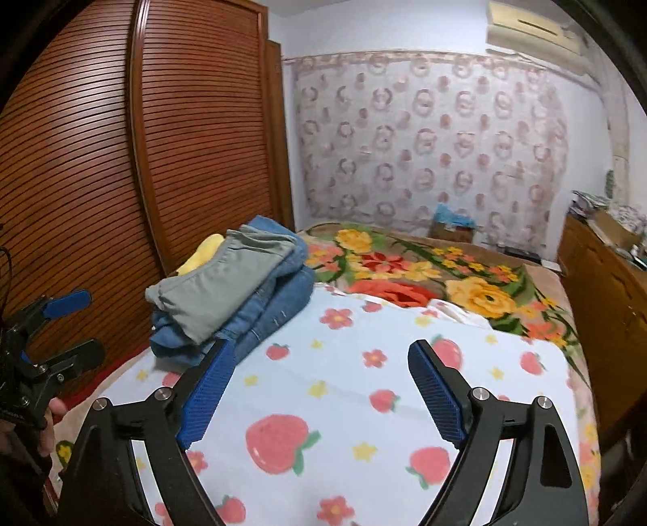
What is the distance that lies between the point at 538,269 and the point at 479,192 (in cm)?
77.8

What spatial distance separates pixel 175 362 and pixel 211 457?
7.66 inches

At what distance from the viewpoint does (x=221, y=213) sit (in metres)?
1.018

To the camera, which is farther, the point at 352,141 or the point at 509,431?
the point at 352,141

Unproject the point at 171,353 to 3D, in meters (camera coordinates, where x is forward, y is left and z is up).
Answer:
(0.380, 0.252, -0.122)

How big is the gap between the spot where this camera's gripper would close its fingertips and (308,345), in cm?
31.5

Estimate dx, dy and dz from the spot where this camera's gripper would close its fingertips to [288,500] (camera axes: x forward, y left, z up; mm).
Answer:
(89, 37, -214)

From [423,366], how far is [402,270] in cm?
105.2

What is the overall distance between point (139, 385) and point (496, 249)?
6.956ft

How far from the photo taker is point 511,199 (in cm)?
144.9

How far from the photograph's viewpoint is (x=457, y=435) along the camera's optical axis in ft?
0.225

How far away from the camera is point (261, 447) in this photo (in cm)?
28.0

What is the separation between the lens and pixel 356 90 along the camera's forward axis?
160.9cm

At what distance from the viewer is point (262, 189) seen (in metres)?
1.219

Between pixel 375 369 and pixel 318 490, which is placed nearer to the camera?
pixel 318 490

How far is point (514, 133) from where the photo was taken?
47.79 inches

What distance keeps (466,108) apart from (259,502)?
84.45 inches

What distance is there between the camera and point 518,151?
1.259m

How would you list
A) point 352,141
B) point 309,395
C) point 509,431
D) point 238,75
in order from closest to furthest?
point 509,431 → point 309,395 → point 238,75 → point 352,141

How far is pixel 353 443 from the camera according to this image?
0.922 feet

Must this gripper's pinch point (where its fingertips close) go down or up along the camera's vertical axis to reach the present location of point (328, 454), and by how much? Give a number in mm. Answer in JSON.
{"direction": "down", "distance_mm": 177}

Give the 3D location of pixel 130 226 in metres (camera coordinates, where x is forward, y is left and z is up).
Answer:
(0.650, 0.597, 0.172)

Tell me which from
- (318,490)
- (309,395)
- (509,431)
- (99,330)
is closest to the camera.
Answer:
(509,431)

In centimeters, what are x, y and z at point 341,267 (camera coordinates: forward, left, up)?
(110.9, -9.1, 5.8)

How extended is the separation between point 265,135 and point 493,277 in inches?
50.79

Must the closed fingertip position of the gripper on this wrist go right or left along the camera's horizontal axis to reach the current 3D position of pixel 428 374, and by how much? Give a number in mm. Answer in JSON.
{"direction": "right", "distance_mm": 46}

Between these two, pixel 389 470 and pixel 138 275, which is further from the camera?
pixel 138 275
